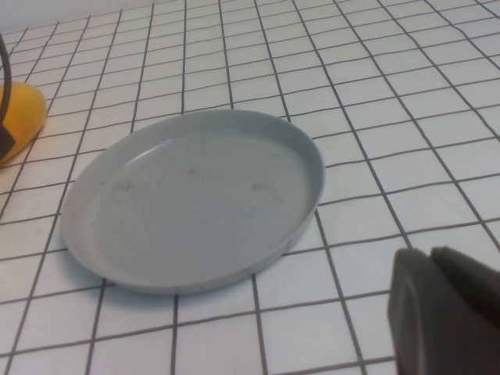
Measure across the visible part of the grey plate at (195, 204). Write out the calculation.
Actual size ≈ 19.4 cm
Edges: (62, 235), (324, 170)
Size in pixels = √((324 − 62)² + (235 − 170)²) = 270 px
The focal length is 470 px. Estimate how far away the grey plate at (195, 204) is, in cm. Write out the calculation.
Depth = focal length × actual size ÷ size in pixels = 470 × 19.4 ÷ 270 = 33.8 cm
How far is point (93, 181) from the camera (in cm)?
39.5
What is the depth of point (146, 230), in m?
0.354
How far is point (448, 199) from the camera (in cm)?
32.8
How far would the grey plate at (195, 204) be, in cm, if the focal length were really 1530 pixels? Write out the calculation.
Depth = focal length × actual size ÷ size in pixels = 1530 × 19.4 ÷ 270 = 109.9 cm
